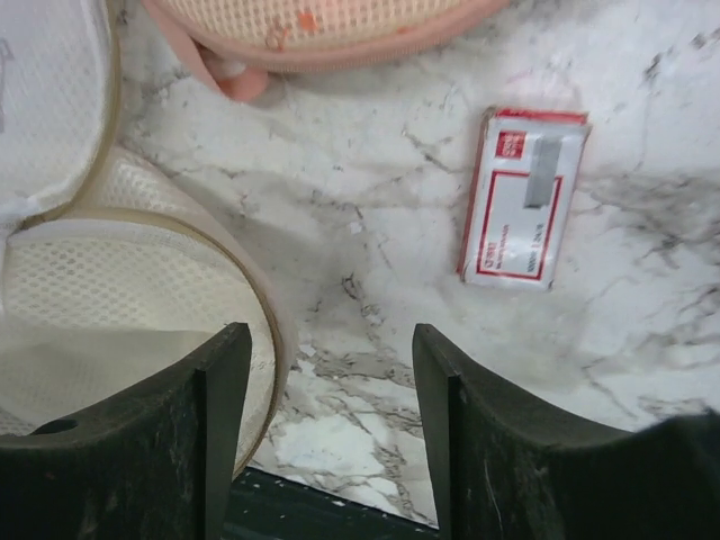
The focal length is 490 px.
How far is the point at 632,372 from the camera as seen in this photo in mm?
228

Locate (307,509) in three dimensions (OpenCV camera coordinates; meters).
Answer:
(-0.030, 0.137, 0.277)

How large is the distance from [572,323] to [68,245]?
220mm

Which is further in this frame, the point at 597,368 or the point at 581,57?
the point at 597,368

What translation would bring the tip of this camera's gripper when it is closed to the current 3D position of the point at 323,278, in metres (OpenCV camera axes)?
(-0.008, -0.015, 0.080)

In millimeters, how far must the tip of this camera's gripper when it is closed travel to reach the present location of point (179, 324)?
79

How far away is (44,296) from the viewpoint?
199 millimetres

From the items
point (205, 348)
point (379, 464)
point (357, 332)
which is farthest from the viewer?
point (379, 464)

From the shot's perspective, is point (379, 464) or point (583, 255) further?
point (379, 464)

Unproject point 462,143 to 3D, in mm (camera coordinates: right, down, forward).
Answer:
(42, -52, 203)

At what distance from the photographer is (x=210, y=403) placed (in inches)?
4.11

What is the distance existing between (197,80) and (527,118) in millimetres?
135

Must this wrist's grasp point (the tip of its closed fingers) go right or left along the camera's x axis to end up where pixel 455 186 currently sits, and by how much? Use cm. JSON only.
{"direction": "right", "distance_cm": 5.0}

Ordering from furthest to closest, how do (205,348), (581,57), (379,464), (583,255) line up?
(379,464) → (583,255) → (581,57) → (205,348)

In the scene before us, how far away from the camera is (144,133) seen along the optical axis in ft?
0.705

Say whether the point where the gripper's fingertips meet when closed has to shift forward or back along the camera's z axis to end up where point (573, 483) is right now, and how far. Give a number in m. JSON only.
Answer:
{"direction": "back", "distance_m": 0.100}

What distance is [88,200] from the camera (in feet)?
0.672

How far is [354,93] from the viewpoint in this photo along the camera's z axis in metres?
0.200

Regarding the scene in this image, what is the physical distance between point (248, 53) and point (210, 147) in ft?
0.209

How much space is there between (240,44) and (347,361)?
0.149 metres

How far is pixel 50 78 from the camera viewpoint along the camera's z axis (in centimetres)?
19.6

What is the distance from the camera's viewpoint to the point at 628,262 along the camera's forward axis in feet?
0.693

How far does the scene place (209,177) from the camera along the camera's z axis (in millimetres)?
219

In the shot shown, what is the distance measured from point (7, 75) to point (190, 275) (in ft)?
0.393

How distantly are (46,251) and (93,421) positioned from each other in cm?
14.8

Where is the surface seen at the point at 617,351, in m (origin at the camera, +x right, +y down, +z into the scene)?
(0.118, 0.038, 0.225)

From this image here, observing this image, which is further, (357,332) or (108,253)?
(357,332)
